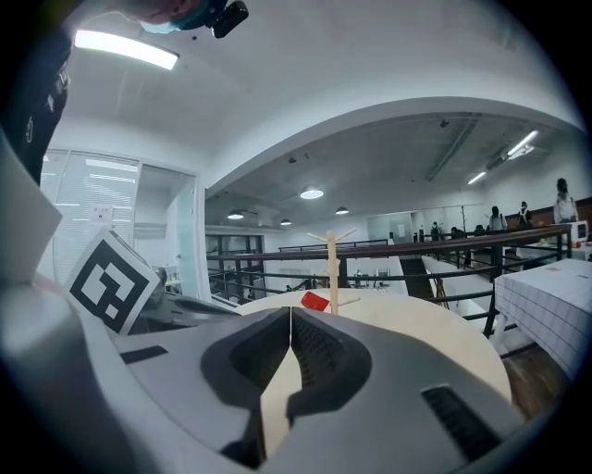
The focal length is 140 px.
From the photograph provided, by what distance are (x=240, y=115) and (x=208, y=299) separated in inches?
120.70

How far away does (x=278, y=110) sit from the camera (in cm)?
137.7

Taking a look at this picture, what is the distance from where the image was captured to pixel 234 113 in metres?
1.77

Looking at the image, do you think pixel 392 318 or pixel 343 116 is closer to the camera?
pixel 392 318

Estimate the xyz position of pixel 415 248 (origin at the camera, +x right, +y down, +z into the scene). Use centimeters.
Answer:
(83.0, 6.7, 76.8)

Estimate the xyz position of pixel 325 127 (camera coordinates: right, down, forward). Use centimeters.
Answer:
(30.5, -107.0, 111.6)

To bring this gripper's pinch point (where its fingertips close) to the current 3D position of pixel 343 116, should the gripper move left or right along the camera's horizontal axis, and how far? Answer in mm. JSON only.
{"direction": "right", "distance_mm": 457}

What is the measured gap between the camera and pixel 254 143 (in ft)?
5.07

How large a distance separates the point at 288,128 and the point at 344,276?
157.8 cm

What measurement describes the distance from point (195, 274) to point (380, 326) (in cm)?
239.4

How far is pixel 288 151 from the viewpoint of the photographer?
57.70 inches

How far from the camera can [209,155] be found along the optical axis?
6.984 feet

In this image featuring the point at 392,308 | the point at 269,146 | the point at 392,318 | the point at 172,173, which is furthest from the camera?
the point at 172,173

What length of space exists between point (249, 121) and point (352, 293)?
246.7 centimetres

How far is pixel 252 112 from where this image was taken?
1.65 metres

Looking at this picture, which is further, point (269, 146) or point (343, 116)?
point (269, 146)

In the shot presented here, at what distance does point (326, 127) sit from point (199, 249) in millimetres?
2339

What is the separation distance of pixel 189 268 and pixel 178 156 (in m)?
1.89

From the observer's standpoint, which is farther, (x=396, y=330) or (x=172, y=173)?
(x=172, y=173)

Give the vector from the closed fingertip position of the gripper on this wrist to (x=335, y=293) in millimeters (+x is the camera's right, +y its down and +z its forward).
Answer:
(127, 105, 269)

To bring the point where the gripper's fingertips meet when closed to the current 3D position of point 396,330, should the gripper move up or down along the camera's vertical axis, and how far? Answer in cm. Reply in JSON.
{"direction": "down", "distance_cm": 25.0}

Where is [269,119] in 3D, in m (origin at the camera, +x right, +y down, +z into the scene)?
(-0.299, -1.505, 1.443)

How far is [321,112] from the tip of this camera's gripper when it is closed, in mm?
1626

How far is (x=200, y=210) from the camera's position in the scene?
79.40 inches

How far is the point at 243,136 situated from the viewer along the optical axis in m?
1.70

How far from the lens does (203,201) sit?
2.07 m

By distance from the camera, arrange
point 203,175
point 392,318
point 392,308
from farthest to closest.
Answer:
1. point 203,175
2. point 392,308
3. point 392,318
